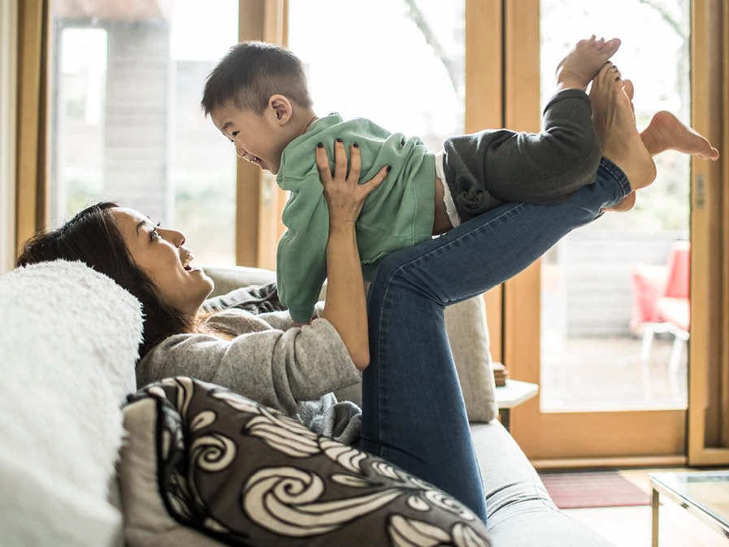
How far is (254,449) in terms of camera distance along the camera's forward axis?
741 millimetres

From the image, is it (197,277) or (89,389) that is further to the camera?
(197,277)

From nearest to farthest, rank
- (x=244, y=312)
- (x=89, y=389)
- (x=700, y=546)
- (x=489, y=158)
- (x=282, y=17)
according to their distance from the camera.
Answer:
(x=89, y=389) → (x=489, y=158) → (x=244, y=312) → (x=700, y=546) → (x=282, y=17)

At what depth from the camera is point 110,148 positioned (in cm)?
297

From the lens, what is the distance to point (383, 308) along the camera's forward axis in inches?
46.4

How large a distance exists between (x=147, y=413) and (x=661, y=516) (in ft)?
7.42

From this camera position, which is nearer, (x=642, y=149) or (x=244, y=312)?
(x=642, y=149)

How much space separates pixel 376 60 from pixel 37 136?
1380 mm

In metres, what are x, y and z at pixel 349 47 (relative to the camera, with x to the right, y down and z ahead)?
(-0.06, -0.94, 3.04)

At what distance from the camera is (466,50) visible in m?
2.95

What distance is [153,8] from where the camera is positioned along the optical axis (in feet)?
9.72

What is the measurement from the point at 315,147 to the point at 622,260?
213 centimetres

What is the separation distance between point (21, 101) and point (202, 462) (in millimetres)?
2579

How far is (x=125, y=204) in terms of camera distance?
2977 mm

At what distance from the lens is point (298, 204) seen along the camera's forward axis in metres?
1.29

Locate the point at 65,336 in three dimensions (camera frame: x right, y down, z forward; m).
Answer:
(-0.30, 0.06, 0.74)

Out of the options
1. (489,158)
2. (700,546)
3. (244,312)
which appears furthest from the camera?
(700,546)

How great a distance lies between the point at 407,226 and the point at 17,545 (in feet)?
2.93

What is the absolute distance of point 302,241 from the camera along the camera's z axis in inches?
50.4

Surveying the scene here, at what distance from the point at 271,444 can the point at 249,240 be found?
2.26m

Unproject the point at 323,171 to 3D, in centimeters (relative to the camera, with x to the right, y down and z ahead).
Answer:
(-7, -18, 131)

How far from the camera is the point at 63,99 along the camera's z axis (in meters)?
2.96
